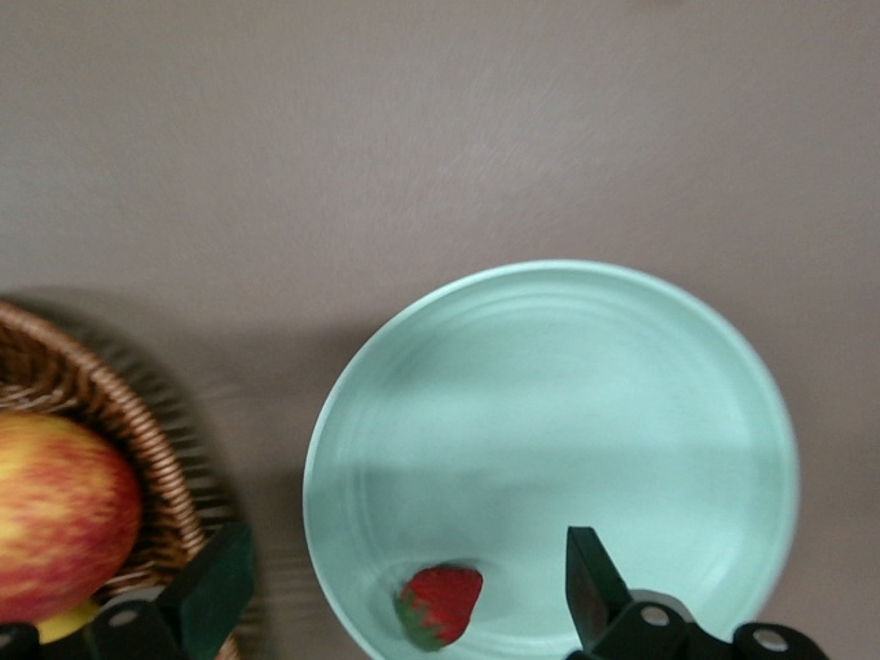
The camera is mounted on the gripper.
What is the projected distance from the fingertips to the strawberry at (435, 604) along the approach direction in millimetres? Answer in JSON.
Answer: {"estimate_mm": 54}
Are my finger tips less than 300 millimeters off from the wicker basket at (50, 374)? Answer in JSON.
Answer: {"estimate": true}
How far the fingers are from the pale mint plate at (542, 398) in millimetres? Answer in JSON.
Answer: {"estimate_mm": 90}
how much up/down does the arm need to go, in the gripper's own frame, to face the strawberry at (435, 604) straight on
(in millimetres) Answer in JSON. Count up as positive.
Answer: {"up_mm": -55}
